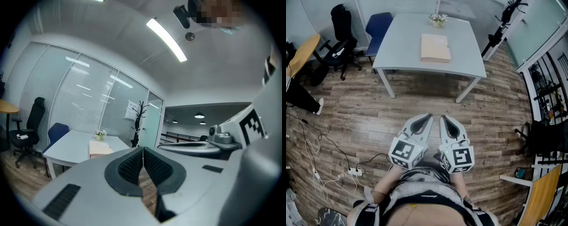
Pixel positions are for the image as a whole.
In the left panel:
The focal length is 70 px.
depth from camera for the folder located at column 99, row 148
around 0.58 m
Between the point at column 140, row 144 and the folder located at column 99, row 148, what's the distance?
around 1.74 m
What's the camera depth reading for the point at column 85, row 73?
around 1.02 m
